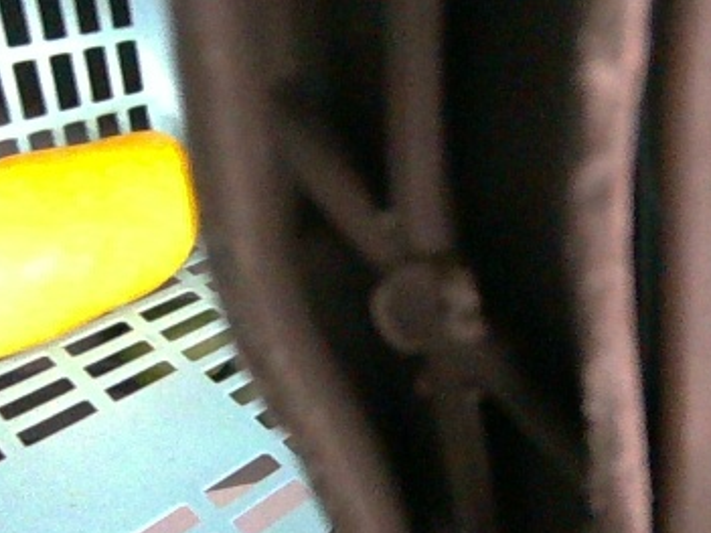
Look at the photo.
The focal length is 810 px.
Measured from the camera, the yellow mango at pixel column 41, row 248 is 0.285 m away.
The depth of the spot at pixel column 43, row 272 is 0.286 m.
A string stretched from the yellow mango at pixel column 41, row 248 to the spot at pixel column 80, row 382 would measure 0.047 m.
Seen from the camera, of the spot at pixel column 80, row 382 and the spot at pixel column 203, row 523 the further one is the spot at pixel column 80, row 382.
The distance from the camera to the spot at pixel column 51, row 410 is 0.277 m.
